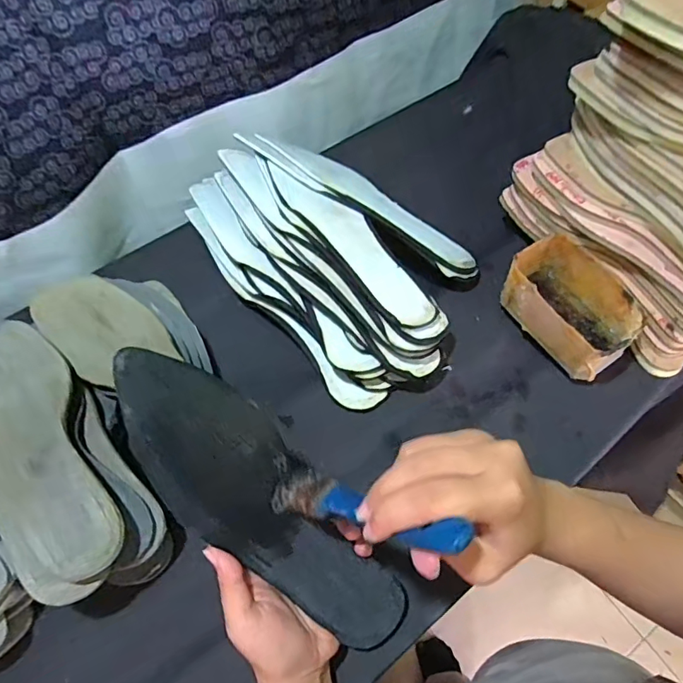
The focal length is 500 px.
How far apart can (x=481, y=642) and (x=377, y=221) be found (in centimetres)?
102.2

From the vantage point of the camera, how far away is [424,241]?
515mm

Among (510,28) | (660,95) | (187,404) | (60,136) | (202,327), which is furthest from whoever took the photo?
(510,28)

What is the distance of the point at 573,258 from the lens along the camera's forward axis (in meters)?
0.471

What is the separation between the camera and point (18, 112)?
0.589 metres

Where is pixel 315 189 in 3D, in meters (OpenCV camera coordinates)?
(-0.021, -0.147, 0.538)

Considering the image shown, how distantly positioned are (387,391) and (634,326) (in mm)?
233

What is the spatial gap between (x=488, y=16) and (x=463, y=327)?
0.711 m

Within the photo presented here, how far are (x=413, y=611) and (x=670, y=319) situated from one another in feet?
1.155

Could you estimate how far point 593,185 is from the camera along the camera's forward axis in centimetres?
46.0

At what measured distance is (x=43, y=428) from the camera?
1.317 feet

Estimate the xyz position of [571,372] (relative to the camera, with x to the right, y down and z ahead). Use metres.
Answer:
(0.218, 0.031, 0.448)

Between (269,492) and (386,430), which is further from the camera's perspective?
(386,430)

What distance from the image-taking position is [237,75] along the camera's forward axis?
733 mm

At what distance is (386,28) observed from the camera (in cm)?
82.8

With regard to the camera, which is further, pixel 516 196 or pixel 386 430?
pixel 516 196

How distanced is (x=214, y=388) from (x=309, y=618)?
0.171 meters

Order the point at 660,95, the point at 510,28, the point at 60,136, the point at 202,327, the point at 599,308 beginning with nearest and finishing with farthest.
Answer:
1. the point at 660,95
2. the point at 599,308
3. the point at 202,327
4. the point at 60,136
5. the point at 510,28

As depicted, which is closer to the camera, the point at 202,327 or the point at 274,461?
the point at 274,461

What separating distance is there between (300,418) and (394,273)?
0.160 meters

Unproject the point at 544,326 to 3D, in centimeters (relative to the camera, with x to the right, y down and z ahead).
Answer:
(18.9, -1.2, 44.7)

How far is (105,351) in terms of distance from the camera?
1.530 feet

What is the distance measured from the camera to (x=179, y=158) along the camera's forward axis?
2.547 feet
